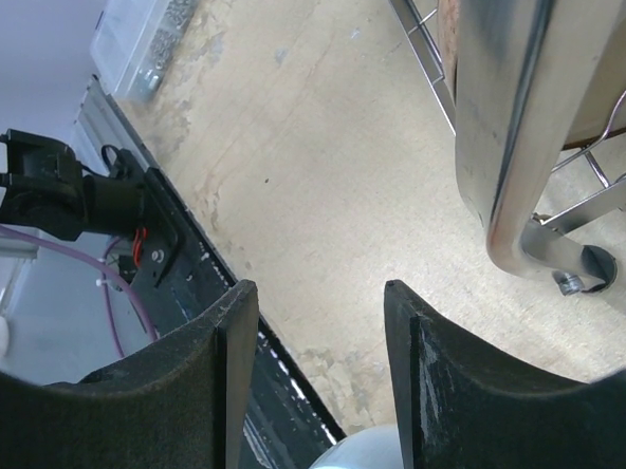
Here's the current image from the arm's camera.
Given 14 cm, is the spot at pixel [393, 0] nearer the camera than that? No.
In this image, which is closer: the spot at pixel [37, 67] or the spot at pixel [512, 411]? spot at pixel [512, 411]
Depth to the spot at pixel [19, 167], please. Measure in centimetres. 41.9
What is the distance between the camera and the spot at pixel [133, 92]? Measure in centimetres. 55.8
